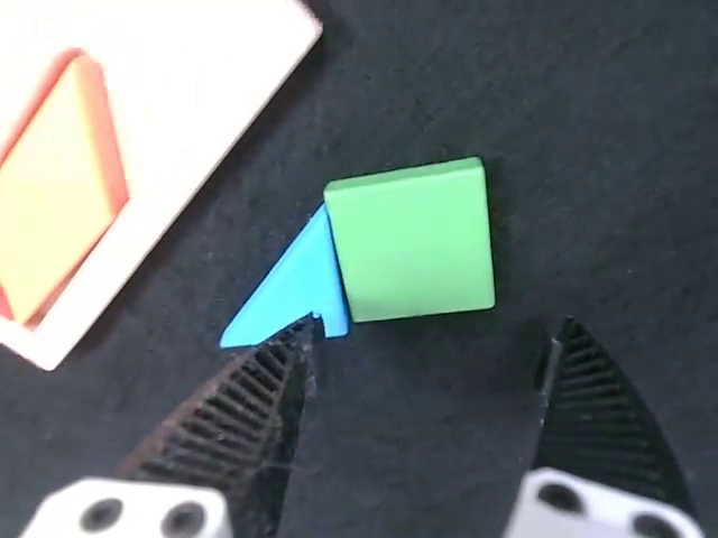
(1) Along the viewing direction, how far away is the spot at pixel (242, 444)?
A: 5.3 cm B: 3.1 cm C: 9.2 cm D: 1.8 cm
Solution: C
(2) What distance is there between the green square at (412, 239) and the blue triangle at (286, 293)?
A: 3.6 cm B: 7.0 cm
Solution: A
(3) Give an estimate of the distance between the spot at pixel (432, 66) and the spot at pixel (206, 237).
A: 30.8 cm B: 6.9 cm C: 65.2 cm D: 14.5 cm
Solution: B
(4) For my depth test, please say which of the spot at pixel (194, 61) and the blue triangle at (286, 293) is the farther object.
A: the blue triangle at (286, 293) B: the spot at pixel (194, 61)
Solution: A
